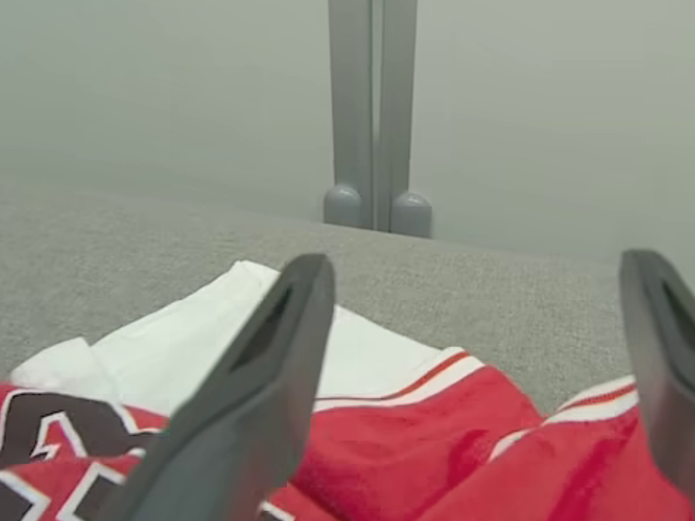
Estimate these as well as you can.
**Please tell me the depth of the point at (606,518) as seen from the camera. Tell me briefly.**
The point at (606,518) sits 17.8 centimeters from the camera.

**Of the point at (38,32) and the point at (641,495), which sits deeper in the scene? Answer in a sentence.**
Between the point at (38,32) and the point at (641,495), the greater distance from the camera belongs to the point at (38,32).

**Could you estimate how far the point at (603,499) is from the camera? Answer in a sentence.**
The point at (603,499) has a depth from the camera of 18.1 centimeters.

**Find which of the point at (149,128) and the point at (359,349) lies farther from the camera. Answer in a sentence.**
Of the point at (149,128) and the point at (359,349), the one with the larger depth is the point at (149,128).

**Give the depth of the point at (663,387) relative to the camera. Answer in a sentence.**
The point at (663,387) has a depth from the camera of 8.2 centimeters.

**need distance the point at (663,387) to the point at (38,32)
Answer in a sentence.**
The Euclidean distance from the point at (663,387) to the point at (38,32) measures 77.5 centimeters.

